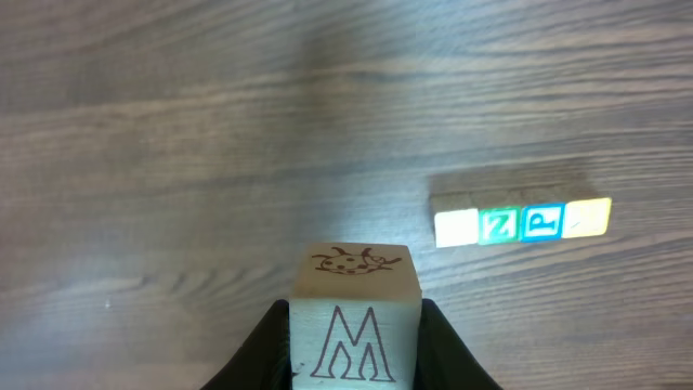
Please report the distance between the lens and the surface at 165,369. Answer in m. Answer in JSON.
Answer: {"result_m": 0.392}
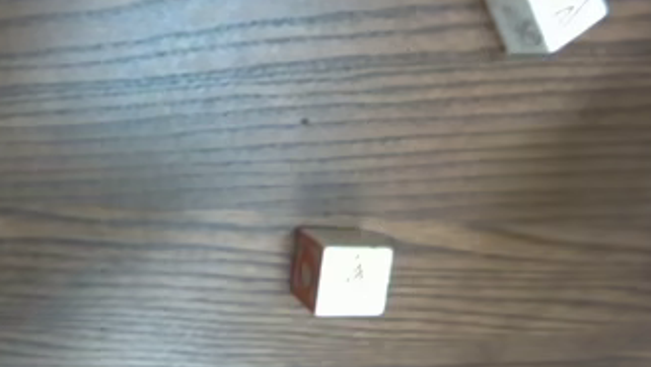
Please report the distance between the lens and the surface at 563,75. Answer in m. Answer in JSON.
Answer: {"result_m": 0.319}
